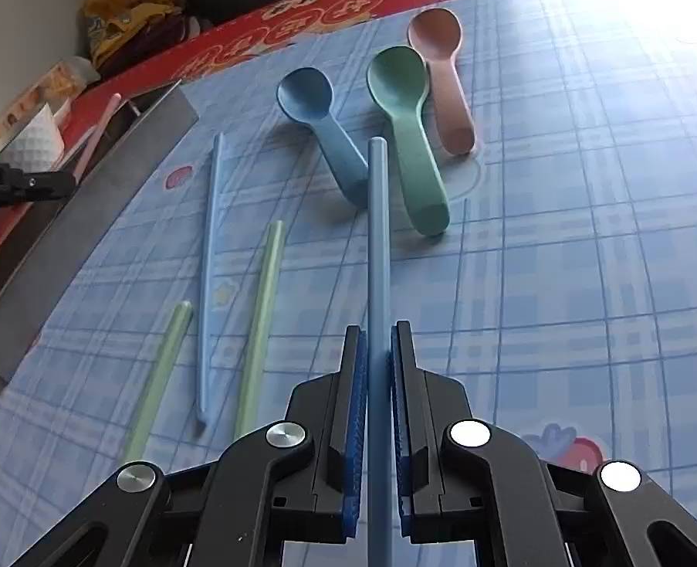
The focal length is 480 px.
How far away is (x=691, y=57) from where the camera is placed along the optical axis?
18.4cm

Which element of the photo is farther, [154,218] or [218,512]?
[154,218]

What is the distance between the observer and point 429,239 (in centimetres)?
18.7

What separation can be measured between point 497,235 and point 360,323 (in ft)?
0.20

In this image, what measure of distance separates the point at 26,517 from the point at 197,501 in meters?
0.19

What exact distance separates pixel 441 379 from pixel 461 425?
0.66 inches

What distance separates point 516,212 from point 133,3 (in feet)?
3.69

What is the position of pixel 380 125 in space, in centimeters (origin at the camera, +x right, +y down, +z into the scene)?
(1.7, -8.7, 25.5)

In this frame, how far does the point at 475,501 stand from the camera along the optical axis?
72 mm

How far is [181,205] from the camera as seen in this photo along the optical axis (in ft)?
0.96

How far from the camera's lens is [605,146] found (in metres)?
0.18

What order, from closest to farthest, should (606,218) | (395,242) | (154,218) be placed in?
(606,218) → (395,242) → (154,218)

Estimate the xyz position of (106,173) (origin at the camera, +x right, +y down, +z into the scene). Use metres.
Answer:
(-0.177, -0.075, 0.310)

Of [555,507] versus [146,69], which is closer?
[555,507]

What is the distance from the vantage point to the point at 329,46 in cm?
37.0

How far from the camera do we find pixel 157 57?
661mm

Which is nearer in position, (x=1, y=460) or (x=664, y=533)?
(x=664, y=533)

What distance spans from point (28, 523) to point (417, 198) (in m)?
0.24

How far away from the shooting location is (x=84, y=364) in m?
0.23

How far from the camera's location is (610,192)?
161mm

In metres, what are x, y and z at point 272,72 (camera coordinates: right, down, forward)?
(-0.068, -0.180, 0.380)

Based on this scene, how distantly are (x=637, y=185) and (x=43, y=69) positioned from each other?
1.16m

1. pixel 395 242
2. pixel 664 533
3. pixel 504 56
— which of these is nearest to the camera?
pixel 664 533
